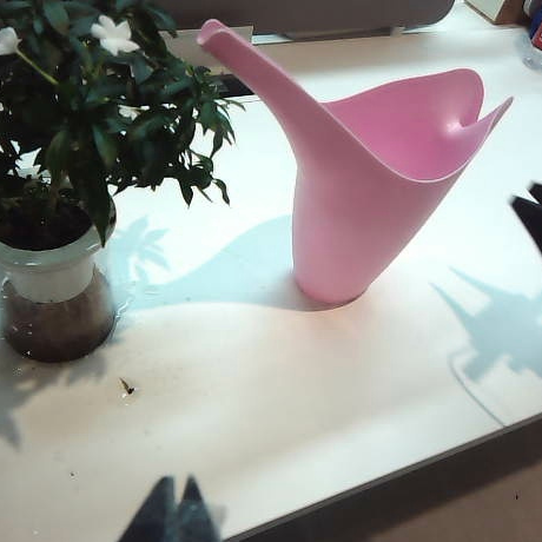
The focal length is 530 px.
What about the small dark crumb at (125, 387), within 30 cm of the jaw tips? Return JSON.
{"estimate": false}
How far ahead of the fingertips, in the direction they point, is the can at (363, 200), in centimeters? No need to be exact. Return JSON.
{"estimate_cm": 34}
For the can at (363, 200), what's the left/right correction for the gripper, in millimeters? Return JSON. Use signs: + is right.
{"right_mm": 112}
